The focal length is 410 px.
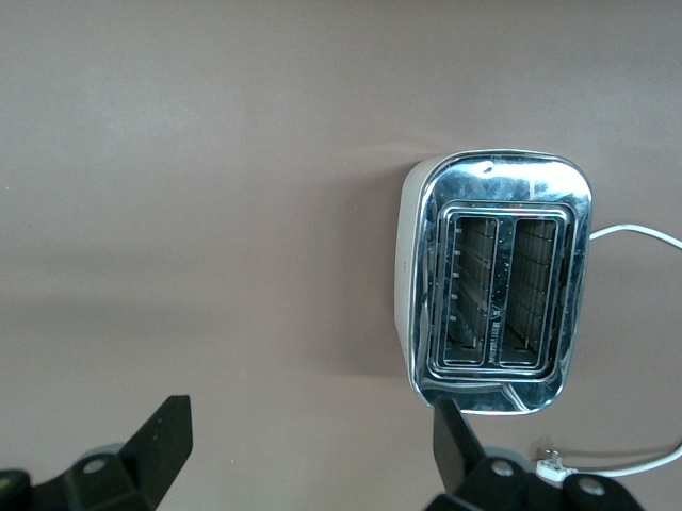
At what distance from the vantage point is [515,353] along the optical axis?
39.7cm

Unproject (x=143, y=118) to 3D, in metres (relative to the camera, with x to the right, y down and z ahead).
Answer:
(-0.256, -0.177, 0.523)

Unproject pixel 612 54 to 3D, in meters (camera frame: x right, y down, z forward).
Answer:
(0.325, -0.246, 0.495)

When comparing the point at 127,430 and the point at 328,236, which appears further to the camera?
the point at 127,430

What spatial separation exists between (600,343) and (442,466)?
545 millimetres

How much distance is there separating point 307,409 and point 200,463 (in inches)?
7.51

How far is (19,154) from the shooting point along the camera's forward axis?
53.7cm

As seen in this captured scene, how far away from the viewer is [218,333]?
0.580m

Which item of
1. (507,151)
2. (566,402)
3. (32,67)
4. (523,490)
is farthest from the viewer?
(566,402)

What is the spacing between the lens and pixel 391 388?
590 mm

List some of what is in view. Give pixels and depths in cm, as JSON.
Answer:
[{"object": "toaster", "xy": [571, 240], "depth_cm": 35.8}]

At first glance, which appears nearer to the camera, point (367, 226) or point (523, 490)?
point (523, 490)

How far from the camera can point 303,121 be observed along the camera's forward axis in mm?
519

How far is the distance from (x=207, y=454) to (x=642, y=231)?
2.257ft

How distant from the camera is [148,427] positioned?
0.122 metres

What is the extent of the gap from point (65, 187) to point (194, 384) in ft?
1.057

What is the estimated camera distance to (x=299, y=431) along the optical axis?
0.609m

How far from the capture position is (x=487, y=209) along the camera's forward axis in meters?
0.353
